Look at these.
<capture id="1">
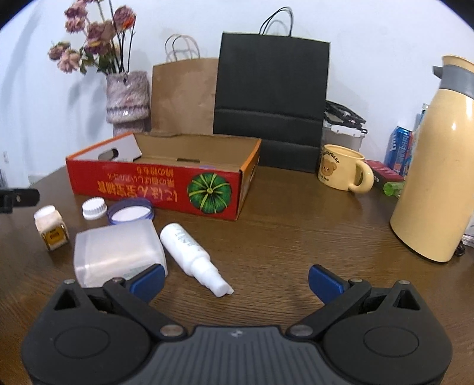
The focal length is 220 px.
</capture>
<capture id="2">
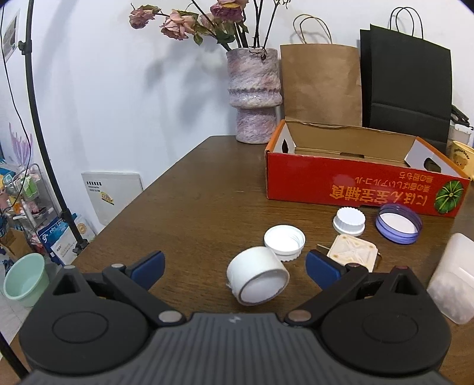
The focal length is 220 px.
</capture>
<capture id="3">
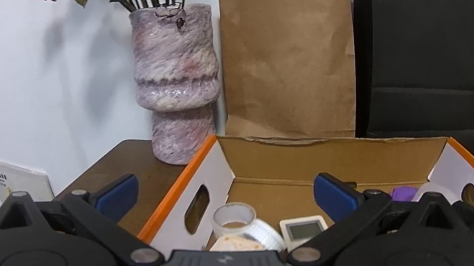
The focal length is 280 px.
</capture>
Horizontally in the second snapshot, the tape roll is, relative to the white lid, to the left.
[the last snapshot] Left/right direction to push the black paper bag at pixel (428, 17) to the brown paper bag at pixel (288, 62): left.
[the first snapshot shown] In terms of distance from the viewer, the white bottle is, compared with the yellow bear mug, closer.
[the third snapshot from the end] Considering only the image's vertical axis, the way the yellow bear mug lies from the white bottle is up.
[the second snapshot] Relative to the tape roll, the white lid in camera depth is farther.
